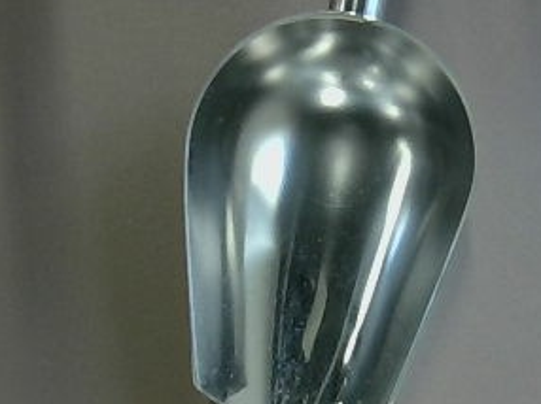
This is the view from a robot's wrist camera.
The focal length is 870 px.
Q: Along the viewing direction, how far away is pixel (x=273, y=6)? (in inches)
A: About 13.3 inches
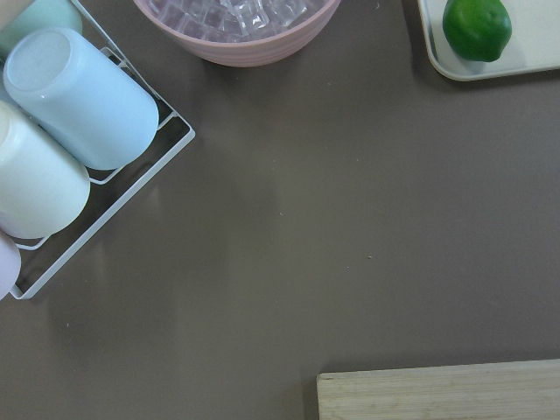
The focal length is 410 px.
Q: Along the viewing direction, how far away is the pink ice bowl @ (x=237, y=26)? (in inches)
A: About 13.5 inches
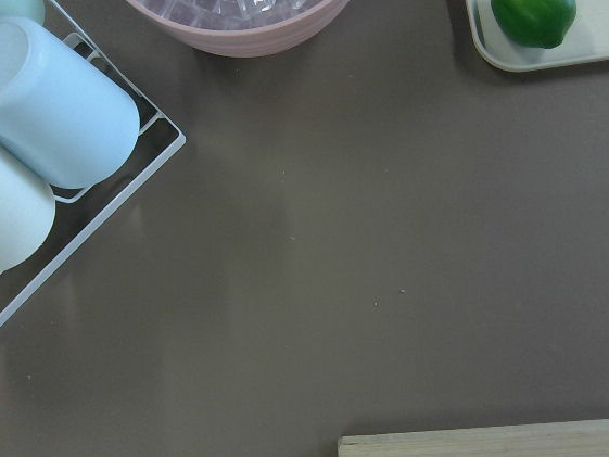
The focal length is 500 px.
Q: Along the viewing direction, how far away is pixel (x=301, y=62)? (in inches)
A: About 16.1 inches
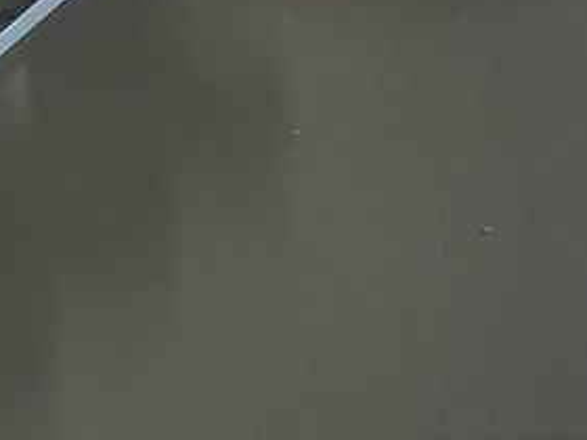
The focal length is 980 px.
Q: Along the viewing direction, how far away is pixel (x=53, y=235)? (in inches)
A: About 16.4 inches
